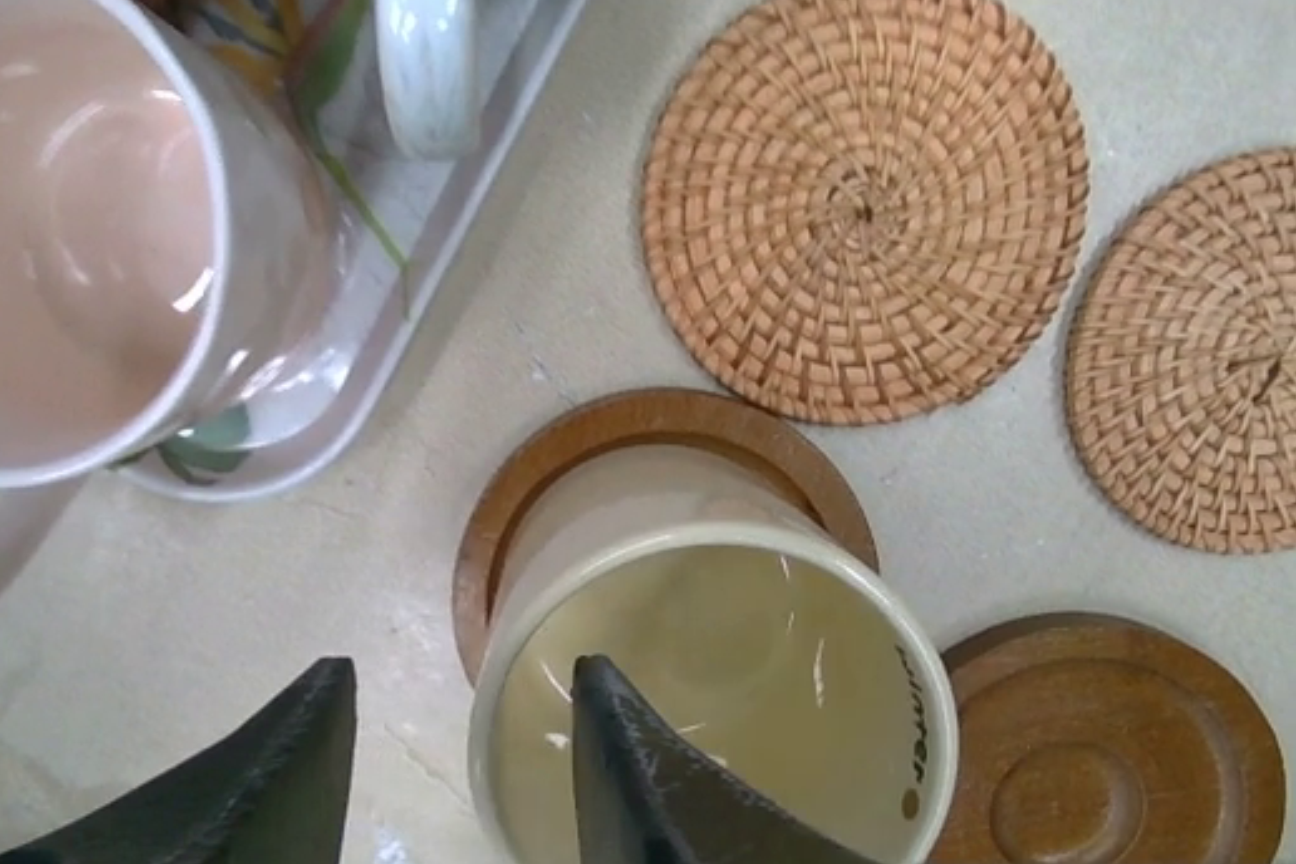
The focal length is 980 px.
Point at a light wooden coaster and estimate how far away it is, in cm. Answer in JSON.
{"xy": [865, 207], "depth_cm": 23.7}
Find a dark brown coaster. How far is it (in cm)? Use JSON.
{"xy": [719, 425], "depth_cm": 24.1}
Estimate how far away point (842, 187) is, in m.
0.236
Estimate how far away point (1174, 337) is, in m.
0.238
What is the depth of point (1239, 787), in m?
0.256
